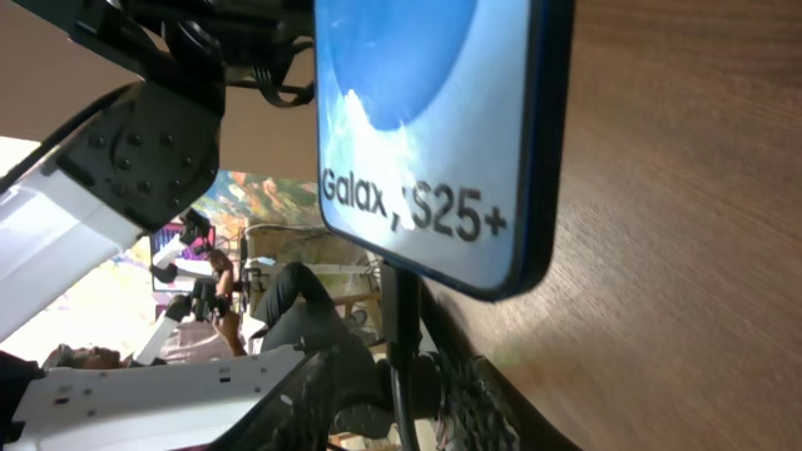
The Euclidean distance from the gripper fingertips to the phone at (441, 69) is 2.6 in.
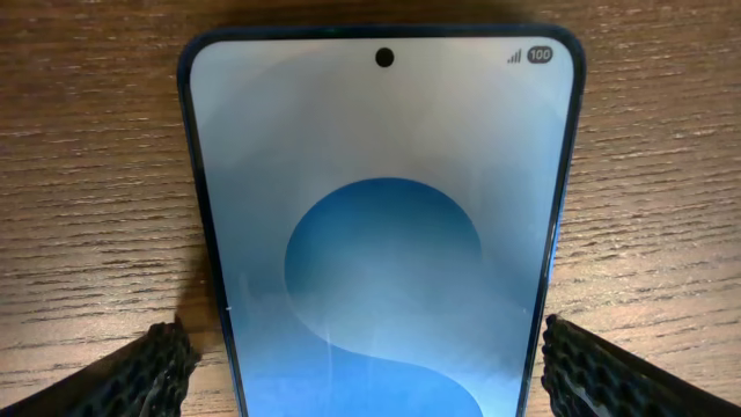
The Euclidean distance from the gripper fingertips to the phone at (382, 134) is 2.1 in.
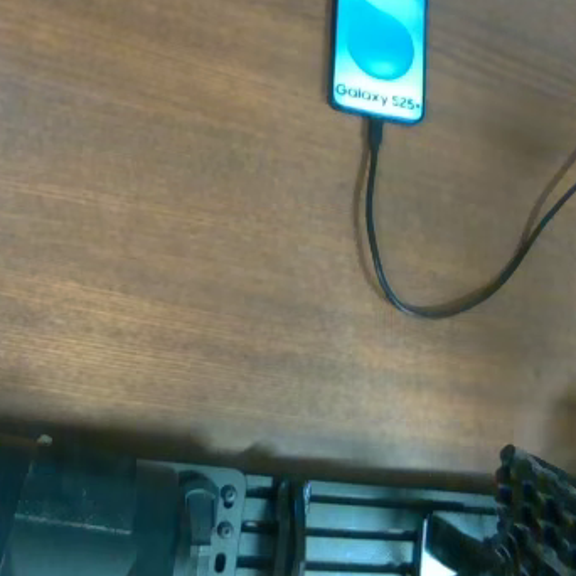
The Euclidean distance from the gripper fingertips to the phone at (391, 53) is 15.4 in.
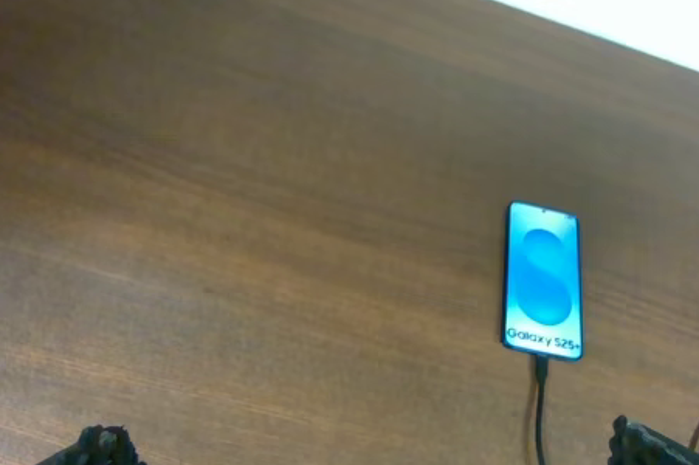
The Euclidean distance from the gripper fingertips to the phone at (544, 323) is 15.4 in.
